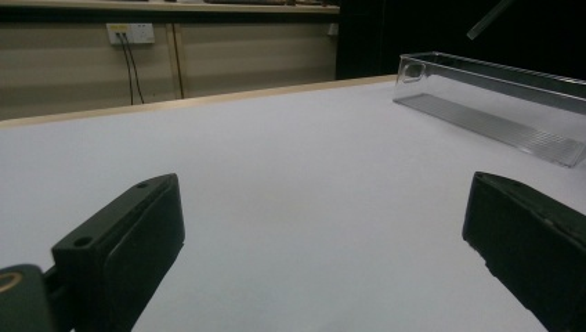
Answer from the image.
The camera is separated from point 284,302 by 6.8 in.
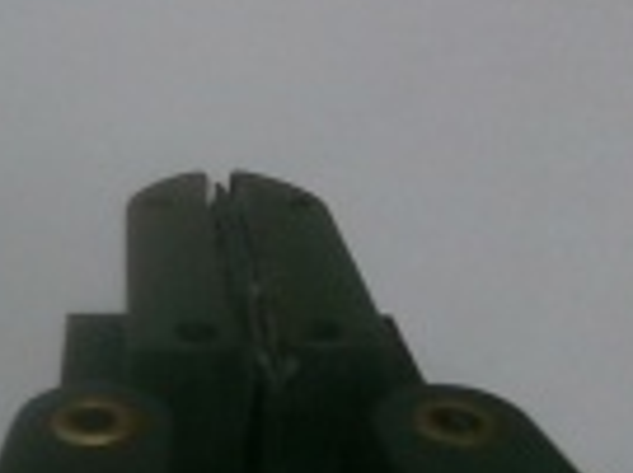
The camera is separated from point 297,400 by 3.0 in.
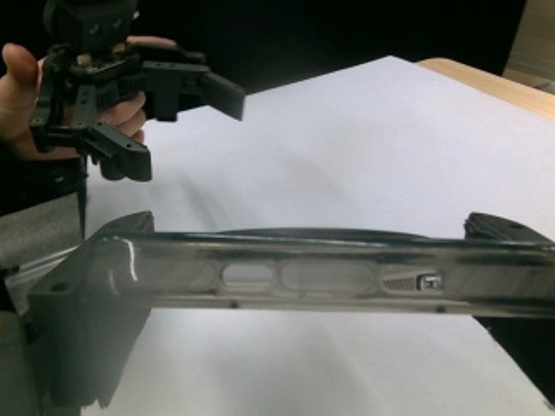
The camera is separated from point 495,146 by 15.2 in.
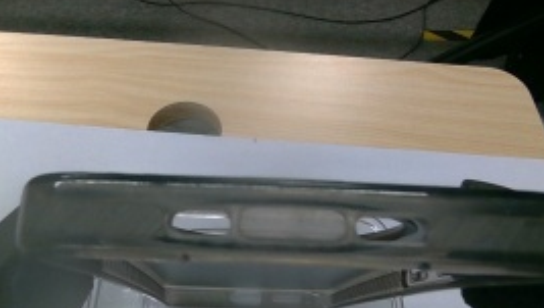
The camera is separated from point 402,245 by 2.5 in.
